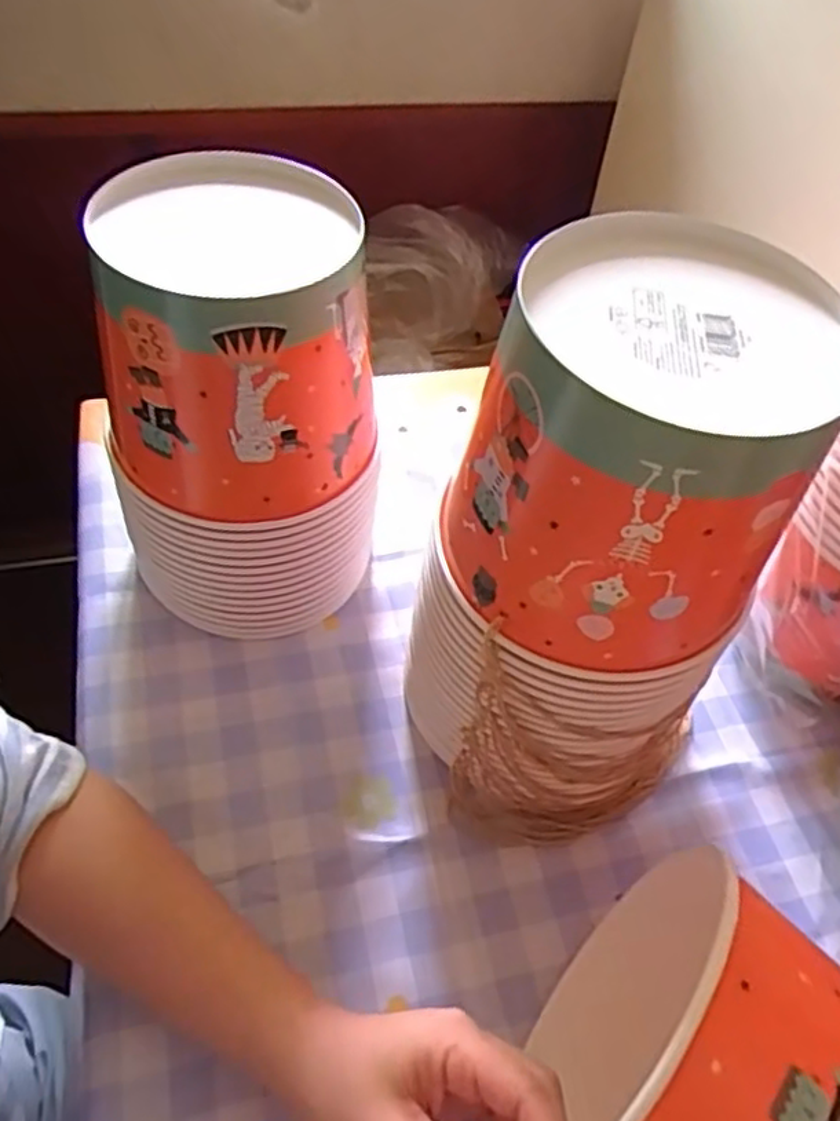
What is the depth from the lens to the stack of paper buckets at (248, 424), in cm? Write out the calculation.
Edge pixels: (219, 151), (248, 637)
Real size across the view ~ 28.0 cm
Size in the image = sqrt((248 - 219)**2 + (637 - 151)**2) = 487 px
Focal length ~ 820 px
Distance = focal length * real size / size in the image = 820 * 28.0 / 487 = 47.1 cm
